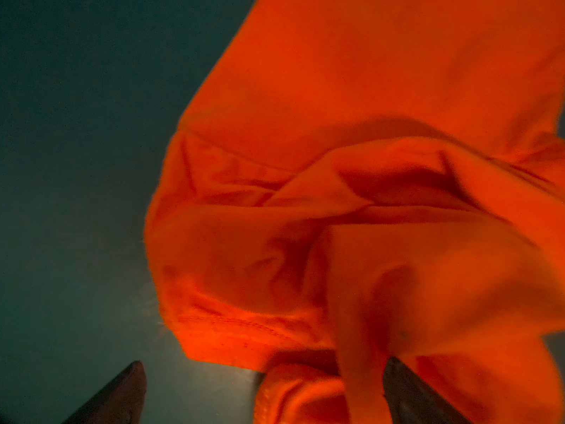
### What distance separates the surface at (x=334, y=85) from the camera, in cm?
13.8 cm.

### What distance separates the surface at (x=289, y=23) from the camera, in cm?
13.5 cm.

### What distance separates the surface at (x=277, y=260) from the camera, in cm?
12.5 cm.

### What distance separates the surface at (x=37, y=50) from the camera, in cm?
12.6 cm.

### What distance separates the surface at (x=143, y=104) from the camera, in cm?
13.4 cm.

